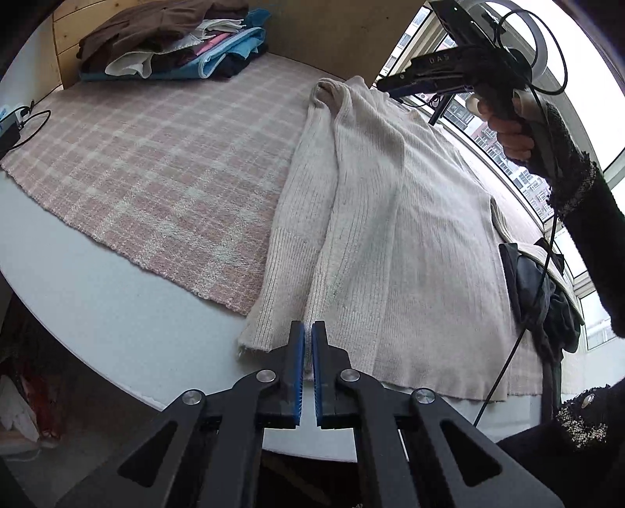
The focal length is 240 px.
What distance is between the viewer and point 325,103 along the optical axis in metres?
0.297

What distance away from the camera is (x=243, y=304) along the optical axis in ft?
0.480

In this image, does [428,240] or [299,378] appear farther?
[428,240]

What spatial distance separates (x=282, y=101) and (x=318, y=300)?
28.7 centimetres

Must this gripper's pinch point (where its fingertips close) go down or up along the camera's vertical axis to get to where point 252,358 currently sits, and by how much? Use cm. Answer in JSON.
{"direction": "down", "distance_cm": 2.2}

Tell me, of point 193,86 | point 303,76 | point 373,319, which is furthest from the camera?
point 303,76

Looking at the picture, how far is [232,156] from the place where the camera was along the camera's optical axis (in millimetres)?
199

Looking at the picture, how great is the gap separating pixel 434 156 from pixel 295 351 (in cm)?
40.6

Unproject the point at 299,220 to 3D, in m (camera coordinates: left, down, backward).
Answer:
(0.007, -0.034, -0.182)

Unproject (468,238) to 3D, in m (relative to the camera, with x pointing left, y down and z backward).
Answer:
(-0.217, -0.036, -0.273)

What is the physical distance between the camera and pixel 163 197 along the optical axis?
157 mm

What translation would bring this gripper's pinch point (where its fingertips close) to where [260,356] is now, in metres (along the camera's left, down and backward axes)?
(0.029, 0.021, -0.006)

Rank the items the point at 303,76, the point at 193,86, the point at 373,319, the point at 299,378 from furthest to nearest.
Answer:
1. the point at 303,76
2. the point at 193,86
3. the point at 373,319
4. the point at 299,378

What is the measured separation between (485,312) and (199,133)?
0.372 m

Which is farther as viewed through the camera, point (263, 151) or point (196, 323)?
point (263, 151)

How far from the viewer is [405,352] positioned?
0.542 feet

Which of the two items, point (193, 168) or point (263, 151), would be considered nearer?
point (193, 168)

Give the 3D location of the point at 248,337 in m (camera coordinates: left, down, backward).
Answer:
(0.035, 0.042, -0.133)

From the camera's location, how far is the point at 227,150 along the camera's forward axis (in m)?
0.200

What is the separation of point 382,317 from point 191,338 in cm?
12.9

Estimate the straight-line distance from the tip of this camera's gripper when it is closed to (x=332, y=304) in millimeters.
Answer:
32

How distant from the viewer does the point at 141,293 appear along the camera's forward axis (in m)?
0.125

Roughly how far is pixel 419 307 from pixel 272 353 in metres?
0.145

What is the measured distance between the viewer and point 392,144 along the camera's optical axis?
0.856 feet

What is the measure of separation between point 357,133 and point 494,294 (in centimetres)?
27.3

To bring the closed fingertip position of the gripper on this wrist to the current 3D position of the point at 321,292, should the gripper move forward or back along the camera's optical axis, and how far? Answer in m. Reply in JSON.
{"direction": "forward", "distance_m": 0.023}

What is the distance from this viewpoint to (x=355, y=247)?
0.179m
